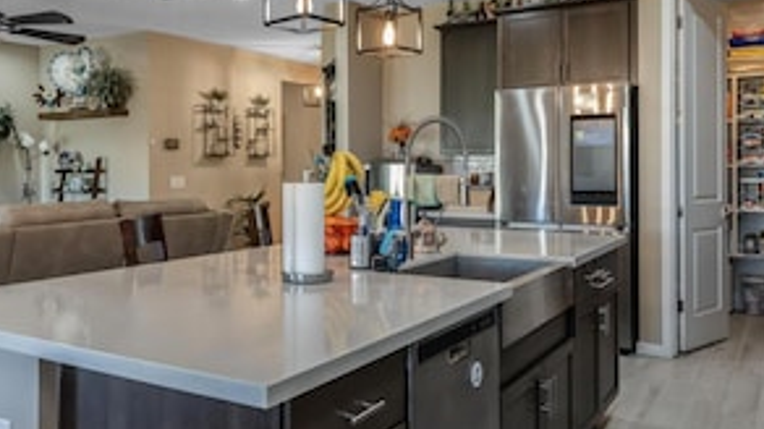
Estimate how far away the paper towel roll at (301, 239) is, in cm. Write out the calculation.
Edge pixels: (300, 182), (305, 284)
Physical size ≈ 30.5 cm
Size in the image = √((305 − 300)² + (284 − 182)²) = 102 px
Focal length ≈ 740 px
Distance from the camera = focal length × physical size ÷ size in the image = 740 × 30.5 ÷ 102 = 221.3 cm
